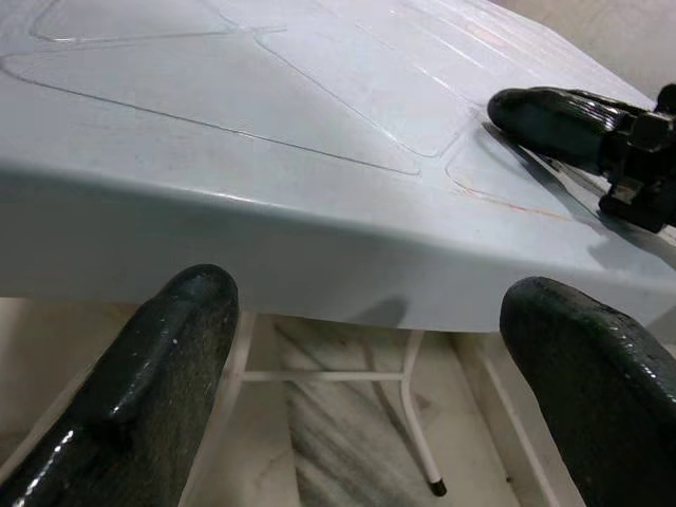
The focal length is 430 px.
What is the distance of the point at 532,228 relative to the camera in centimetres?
17.3

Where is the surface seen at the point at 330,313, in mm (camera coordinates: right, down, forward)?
(-4, 20, 149)

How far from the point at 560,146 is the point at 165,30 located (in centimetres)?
18.3

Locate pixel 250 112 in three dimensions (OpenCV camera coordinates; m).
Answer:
(-0.032, -0.050, 0.151)

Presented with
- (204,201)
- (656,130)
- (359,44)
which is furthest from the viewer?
(359,44)

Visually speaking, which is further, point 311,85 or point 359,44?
point 359,44

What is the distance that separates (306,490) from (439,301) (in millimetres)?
773

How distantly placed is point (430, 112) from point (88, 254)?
7.12 inches

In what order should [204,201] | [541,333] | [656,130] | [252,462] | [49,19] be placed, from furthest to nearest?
1. [252,462]
2. [656,130]
3. [49,19]
4. [204,201]
5. [541,333]

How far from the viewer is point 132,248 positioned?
10.5 cm

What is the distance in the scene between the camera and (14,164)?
9.2cm

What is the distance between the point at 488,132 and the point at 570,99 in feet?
0.13

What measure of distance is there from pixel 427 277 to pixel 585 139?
0.11 meters

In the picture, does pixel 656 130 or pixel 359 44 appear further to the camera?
pixel 359 44

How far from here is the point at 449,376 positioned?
1.06 metres

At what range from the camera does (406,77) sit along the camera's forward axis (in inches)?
10.08

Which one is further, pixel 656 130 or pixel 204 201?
pixel 656 130

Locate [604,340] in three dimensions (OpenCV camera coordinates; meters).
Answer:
(0.043, 0.014, 0.070)

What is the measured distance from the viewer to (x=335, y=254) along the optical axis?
0.13 meters

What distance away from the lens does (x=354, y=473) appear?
838 mm

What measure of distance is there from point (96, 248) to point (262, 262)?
4.3cm

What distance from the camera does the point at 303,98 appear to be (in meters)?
0.18

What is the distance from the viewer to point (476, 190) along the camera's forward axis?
17.7 cm
